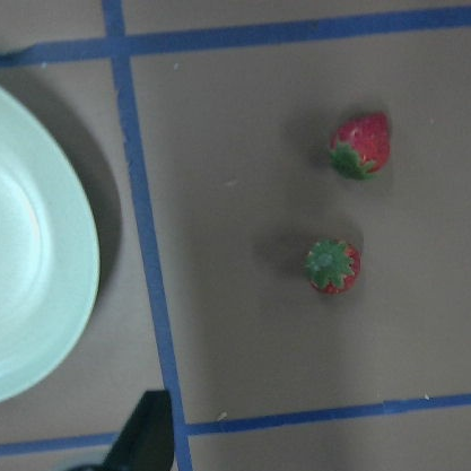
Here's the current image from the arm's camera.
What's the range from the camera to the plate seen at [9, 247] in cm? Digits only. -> 29
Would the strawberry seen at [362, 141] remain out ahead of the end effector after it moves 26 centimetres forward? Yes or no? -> No.
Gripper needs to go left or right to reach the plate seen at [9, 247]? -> left
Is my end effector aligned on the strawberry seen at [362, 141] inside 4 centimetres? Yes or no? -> No.
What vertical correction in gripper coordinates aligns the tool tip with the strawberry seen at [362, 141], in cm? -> 8 up
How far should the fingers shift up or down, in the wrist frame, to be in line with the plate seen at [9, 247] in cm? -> 2 up
